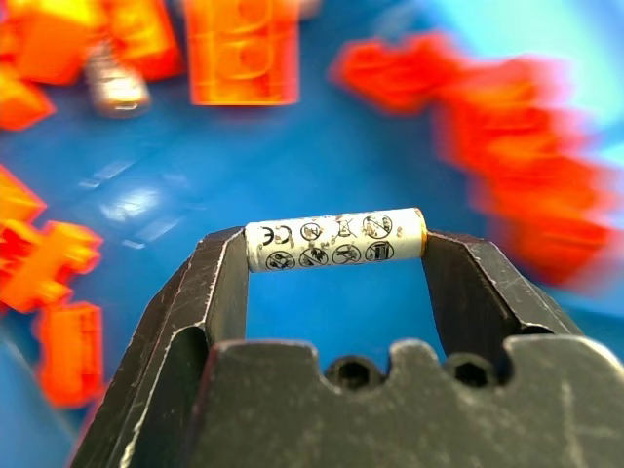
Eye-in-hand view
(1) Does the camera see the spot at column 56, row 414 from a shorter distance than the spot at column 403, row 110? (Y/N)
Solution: Y.
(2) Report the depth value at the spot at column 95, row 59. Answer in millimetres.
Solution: Its depth is about 140 mm.
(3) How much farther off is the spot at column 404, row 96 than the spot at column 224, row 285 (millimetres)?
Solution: About 77 mm further away.
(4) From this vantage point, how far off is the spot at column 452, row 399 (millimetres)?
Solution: I'd estimate 51 mm.
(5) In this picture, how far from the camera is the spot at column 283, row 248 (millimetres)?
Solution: Maybe 102 mm.
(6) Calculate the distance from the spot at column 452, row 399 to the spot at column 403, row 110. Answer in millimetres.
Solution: It comes to 128 mm.
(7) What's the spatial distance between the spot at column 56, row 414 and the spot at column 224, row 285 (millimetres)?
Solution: Estimated: 96 mm.
